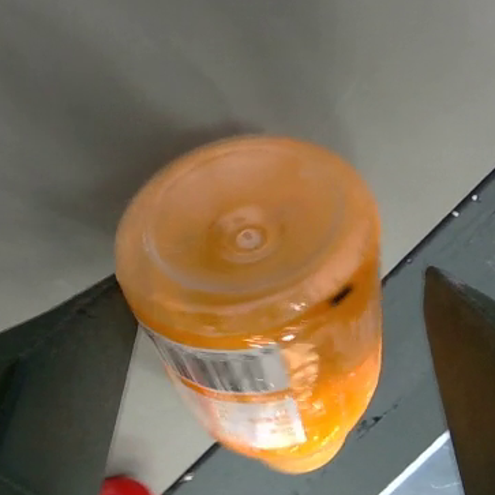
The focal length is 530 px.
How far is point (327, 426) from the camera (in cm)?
14.2
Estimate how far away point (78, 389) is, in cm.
10.6
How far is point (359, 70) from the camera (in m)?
0.161
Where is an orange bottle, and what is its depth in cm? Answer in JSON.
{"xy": [248, 254], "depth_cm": 12.9}
